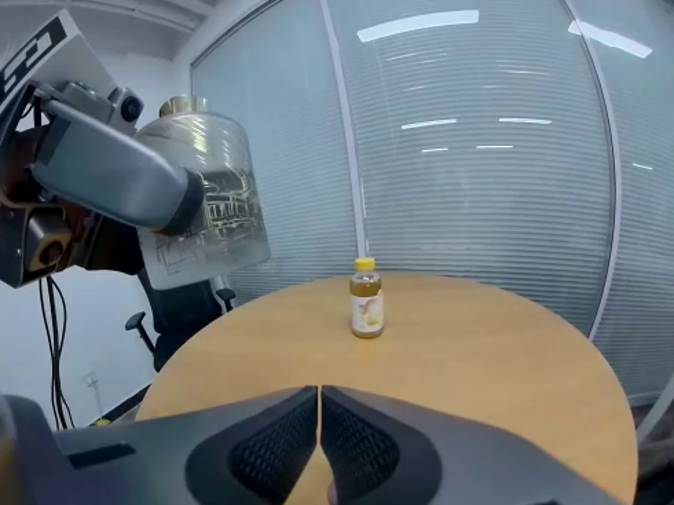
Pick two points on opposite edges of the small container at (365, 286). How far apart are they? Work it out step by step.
Physical span ~ 16.9 cm
Opposite edges: (365, 257), (368, 337)
Apparent span = sqrt((368 - 365)**2 + (337 - 257)**2) = 80 px
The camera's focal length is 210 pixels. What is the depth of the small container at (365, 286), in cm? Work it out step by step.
Depth = focal length * physical span / apparent span = 210 * 16.9 / 80 = 44.4 cm
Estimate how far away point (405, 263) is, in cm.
84.6
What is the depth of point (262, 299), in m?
0.77
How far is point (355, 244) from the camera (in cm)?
92.8
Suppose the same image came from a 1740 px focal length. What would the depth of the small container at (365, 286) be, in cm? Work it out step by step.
Depth = focal length * physical span / apparent span = 1740 * 16.9 / 80 = 367.6 cm
